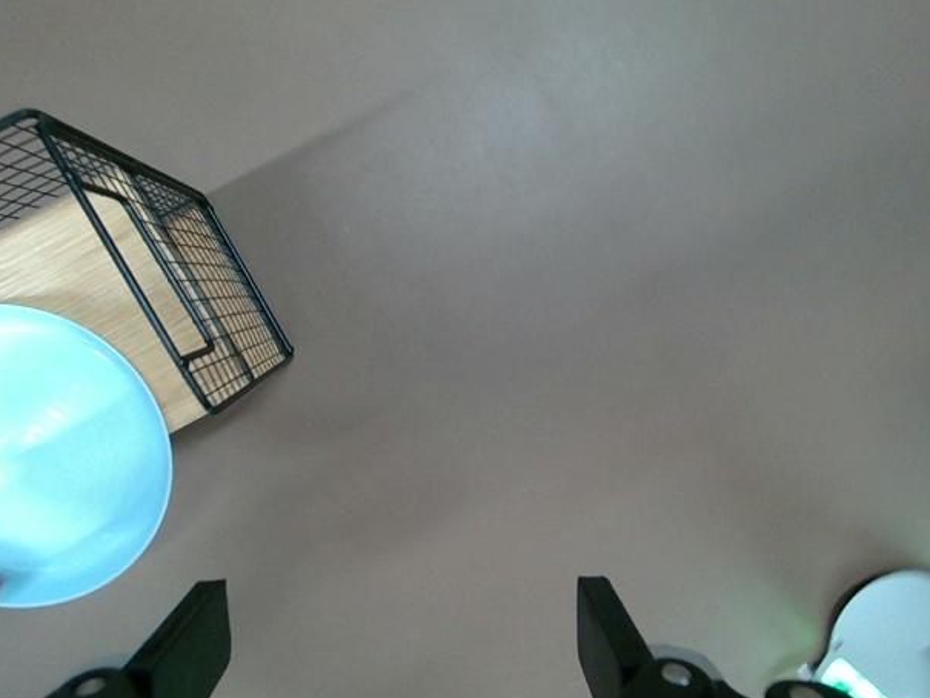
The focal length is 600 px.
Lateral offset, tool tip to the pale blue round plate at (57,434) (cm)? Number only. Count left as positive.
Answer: +22.3
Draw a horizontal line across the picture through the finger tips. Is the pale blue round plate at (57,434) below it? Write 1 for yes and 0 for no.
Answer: 0
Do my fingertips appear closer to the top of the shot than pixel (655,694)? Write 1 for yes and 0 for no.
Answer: 1
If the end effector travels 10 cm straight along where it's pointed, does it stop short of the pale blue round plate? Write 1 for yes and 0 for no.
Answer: 1
